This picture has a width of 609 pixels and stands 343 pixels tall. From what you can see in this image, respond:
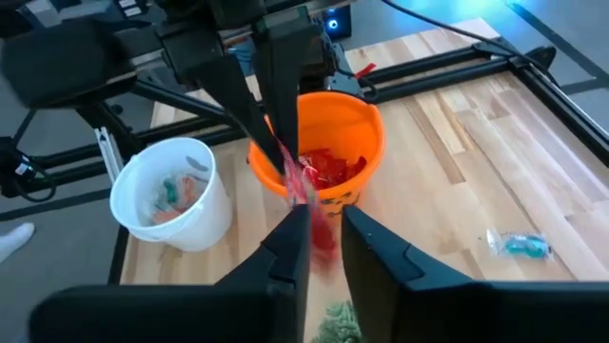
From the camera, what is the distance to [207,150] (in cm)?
42.7

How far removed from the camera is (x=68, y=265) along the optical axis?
4.823 feet

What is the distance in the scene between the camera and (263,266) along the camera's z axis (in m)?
0.065

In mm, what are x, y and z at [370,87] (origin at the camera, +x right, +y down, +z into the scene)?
(126, -155, 581)

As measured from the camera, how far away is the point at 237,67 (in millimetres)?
151

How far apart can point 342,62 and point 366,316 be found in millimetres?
631

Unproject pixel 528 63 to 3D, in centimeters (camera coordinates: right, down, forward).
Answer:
(40.1, -18.9, 54.6)

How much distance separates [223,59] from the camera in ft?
0.483

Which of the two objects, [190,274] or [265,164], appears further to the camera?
[190,274]

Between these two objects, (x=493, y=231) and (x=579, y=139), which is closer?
(x=493, y=231)

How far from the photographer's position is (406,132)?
0.531 meters

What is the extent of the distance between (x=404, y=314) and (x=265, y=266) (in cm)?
2.9

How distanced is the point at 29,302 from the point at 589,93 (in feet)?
9.298

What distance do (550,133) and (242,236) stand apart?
502 millimetres

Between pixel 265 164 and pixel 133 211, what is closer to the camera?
pixel 265 164

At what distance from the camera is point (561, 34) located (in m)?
1.828

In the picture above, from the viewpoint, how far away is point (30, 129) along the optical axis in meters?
2.360

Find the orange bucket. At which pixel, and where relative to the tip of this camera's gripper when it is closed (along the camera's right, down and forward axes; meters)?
[327,167], offset (0.024, -0.022, 0.332)
